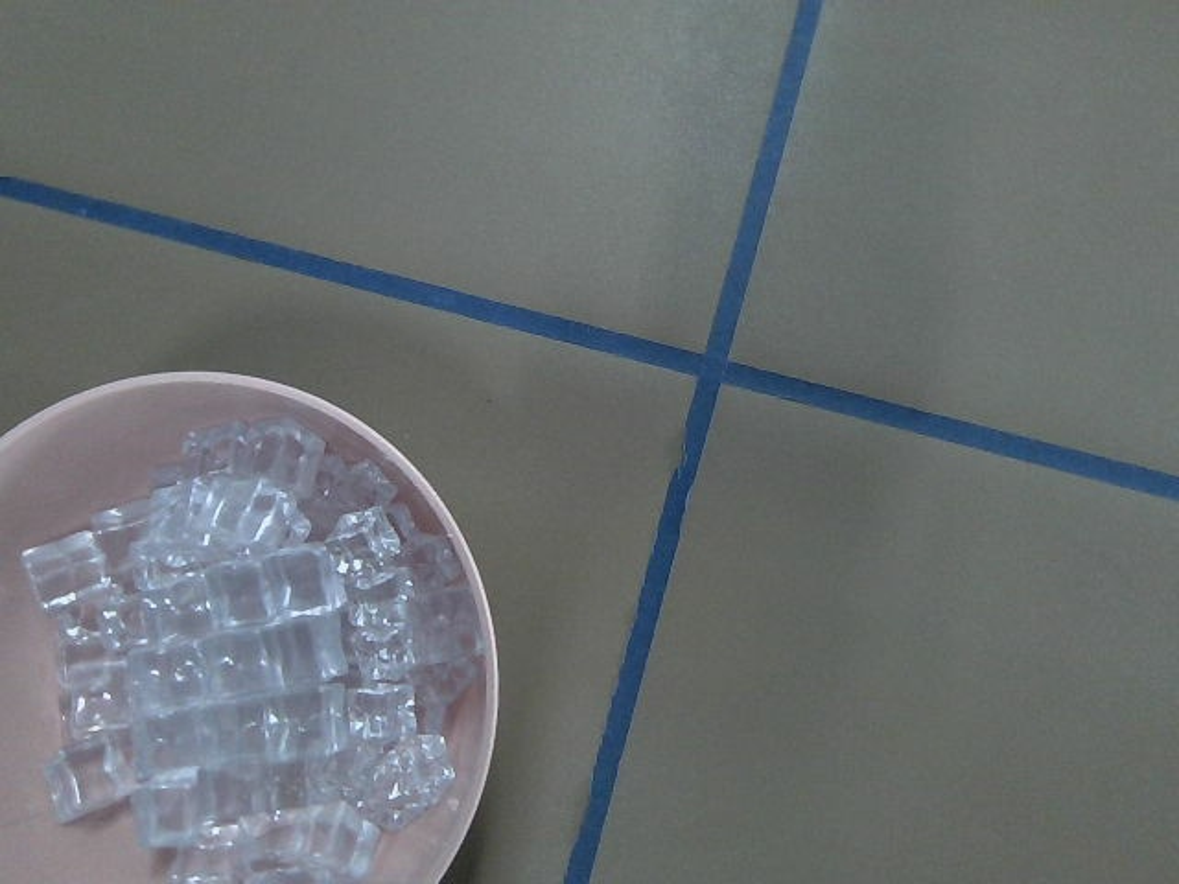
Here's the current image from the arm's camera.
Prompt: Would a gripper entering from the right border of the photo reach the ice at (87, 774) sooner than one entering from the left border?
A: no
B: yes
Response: A

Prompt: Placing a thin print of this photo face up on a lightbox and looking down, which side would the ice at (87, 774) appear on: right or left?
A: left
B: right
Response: A

